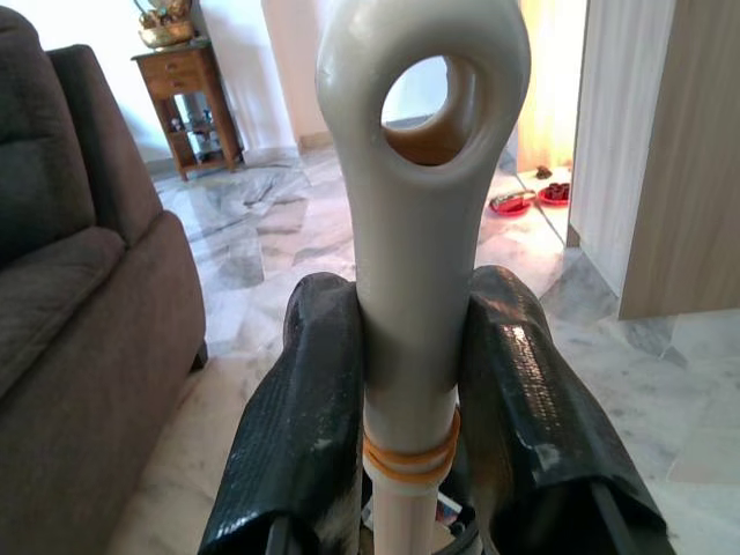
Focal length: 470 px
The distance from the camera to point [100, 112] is 94.7 centimetres.
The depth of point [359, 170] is 6.7 centimetres.
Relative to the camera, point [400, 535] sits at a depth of 12.7 centimetres.
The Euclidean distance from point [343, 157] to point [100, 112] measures 108.1 centimetres.
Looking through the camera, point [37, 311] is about 77.3 centimetres away.
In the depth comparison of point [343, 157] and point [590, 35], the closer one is point [343, 157].
